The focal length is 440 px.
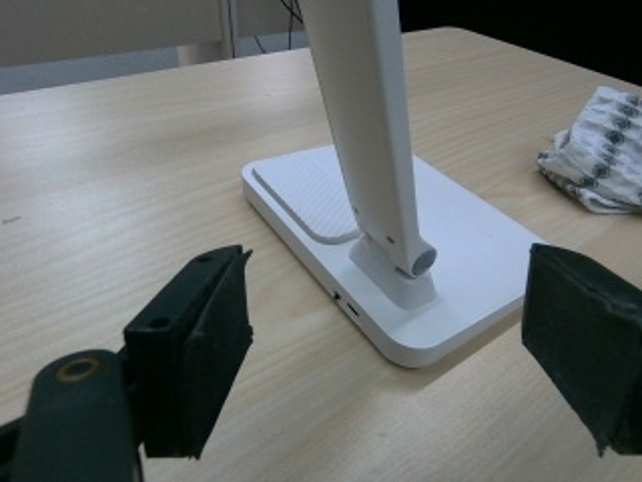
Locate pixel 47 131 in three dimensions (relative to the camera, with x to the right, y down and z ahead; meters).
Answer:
(-0.209, -0.084, 0.348)

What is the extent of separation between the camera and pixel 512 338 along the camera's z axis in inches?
7.94

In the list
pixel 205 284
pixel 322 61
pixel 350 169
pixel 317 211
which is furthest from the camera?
pixel 317 211

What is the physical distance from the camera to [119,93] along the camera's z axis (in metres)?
0.41

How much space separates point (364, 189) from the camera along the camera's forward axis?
16.7 centimetres

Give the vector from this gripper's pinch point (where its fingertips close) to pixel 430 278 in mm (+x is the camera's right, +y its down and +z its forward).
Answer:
(32, 9, 82)

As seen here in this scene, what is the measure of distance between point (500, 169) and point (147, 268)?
256 mm

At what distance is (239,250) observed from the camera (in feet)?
0.33

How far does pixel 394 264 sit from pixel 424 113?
256 mm

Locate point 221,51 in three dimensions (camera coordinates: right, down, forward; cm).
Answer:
(-37.6, -72.5, 169.3)

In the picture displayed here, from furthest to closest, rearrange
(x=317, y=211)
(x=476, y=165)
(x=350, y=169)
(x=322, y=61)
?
1. (x=476, y=165)
2. (x=317, y=211)
3. (x=350, y=169)
4. (x=322, y=61)

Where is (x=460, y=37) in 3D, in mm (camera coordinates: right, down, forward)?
(203, -297, 618)

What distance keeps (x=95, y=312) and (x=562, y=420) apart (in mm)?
211

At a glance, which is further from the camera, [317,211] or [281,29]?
[281,29]

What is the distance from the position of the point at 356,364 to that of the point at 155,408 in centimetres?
12.9

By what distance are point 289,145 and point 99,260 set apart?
163 millimetres

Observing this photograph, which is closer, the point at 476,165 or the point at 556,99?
the point at 476,165

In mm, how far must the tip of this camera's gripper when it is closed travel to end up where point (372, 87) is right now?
50

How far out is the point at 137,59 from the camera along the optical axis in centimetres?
235.0

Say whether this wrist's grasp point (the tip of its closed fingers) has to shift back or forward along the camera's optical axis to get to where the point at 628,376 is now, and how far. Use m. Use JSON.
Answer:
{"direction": "back", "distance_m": 0.048}

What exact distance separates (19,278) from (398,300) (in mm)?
187

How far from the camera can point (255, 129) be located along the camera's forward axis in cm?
36.3

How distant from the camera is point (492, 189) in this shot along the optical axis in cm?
30.2

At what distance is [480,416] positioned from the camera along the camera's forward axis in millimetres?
171

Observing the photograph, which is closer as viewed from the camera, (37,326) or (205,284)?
(205,284)

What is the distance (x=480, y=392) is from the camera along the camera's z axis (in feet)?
0.59

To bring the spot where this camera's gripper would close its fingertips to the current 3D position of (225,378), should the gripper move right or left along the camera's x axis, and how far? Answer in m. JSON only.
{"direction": "left", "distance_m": 0.037}
